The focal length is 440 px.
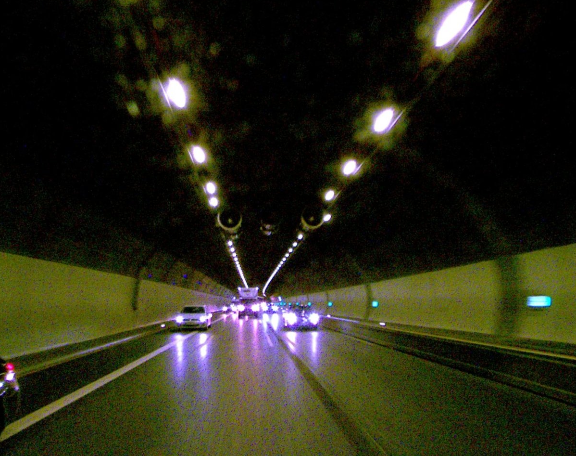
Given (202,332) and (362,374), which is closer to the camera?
(362,374)

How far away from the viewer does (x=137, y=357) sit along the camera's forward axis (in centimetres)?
1279

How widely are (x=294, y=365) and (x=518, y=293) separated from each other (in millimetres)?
10219

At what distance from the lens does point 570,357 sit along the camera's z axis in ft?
37.4

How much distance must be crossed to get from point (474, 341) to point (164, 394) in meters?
12.6

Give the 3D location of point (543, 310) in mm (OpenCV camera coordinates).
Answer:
(8371, 2779, 14999)

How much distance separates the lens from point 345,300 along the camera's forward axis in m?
46.4

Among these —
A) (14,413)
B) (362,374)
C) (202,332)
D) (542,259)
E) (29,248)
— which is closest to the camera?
(14,413)

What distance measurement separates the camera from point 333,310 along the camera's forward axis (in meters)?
51.6

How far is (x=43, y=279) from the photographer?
45.6ft

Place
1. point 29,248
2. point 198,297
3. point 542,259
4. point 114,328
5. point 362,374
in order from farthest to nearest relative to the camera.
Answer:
point 198,297
point 114,328
point 542,259
point 29,248
point 362,374

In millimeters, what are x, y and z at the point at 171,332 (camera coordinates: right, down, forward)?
(-6566, 5706, 23310)

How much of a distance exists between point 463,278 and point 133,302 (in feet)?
58.3

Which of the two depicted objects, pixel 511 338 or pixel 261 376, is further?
pixel 511 338

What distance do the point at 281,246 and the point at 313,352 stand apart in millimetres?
38247

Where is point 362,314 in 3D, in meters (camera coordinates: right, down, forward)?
(6.32, 7.52, 38.01)

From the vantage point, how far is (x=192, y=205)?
24152 millimetres

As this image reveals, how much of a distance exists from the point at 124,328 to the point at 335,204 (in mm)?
14130

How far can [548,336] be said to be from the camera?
14.5 metres

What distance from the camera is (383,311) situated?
107ft

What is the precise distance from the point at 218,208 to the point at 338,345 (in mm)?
14773

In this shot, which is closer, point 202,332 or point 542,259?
point 542,259

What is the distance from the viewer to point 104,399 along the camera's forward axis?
7.17 m
